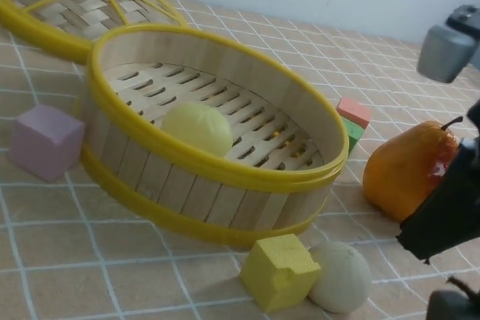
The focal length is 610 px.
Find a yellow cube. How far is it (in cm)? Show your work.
Location: (279, 270)
Opposite edges: (255, 241), (302, 302)
Apparent size = √((302 - 255)² + (302 - 241)²) = 77 px
Real size ≈ 5.2 cm
Depth = focal length · real size / apparent size = 610 · 5.2 / 77 = 41.2 cm
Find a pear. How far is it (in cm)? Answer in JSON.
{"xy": [406, 168], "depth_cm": 52.4}
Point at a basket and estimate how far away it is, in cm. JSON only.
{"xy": [213, 166], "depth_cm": 40.1}
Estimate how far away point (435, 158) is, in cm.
52.1
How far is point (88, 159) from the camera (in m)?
0.443
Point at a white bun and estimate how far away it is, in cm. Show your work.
Location: (342, 277)
Opposite edges: (339, 313), (341, 242)
Apparent size = √((341 - 339)² + (313 - 242)²) = 71 px
Real size ≈ 4.8 cm
Depth = focal length · real size / apparent size = 610 · 4.8 / 71 = 41.2 cm
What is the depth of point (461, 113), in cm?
89.4
